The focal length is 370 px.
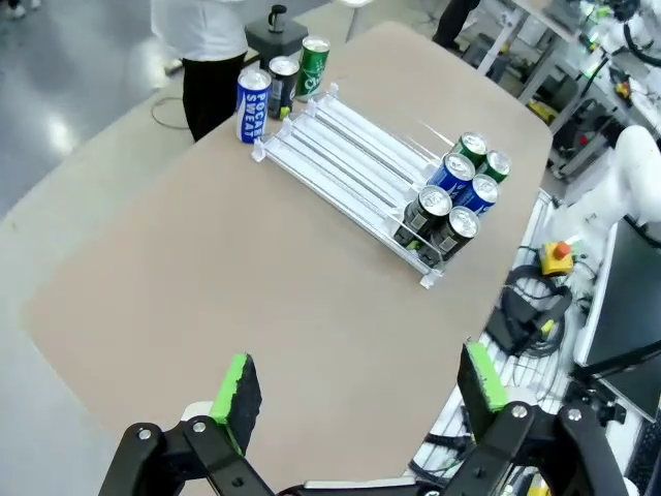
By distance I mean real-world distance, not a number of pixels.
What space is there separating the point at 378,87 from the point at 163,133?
1297 mm

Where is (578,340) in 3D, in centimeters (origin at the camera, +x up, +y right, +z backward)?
(-22.1, 62.3, -77.2)

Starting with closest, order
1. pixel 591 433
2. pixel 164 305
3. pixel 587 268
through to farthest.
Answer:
1. pixel 591 433
2. pixel 164 305
3. pixel 587 268

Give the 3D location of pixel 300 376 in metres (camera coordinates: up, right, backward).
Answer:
(-0.173, -0.041, -0.499)

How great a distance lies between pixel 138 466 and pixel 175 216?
525 mm

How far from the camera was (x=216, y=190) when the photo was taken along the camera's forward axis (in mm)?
591

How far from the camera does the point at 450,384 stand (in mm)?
542

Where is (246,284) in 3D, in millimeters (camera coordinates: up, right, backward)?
(-47, -122, -537)

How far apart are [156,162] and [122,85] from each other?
2.213ft

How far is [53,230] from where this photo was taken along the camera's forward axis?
1.330m

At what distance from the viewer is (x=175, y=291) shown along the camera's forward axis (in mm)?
507

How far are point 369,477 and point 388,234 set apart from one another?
15.18 inches

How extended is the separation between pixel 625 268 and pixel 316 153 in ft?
3.182

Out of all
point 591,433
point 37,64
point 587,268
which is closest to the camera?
point 591,433

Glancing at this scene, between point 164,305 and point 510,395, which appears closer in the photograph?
point 510,395

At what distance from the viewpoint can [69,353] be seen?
429 mm

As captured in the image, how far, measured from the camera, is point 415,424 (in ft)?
1.657

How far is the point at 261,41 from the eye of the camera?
5.085 ft

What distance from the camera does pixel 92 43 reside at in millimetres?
1867

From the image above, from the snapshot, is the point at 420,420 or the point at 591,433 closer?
the point at 591,433

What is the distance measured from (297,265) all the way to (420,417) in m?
0.299

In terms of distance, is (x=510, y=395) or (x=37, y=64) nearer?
(x=510, y=395)

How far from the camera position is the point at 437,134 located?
2.488ft
